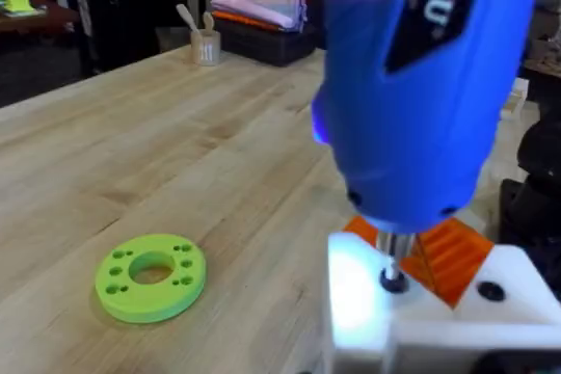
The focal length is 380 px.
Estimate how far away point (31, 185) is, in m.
0.416
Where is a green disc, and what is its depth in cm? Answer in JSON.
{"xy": [139, 302], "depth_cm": 29.3}
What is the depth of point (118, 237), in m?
0.371
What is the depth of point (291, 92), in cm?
70.1
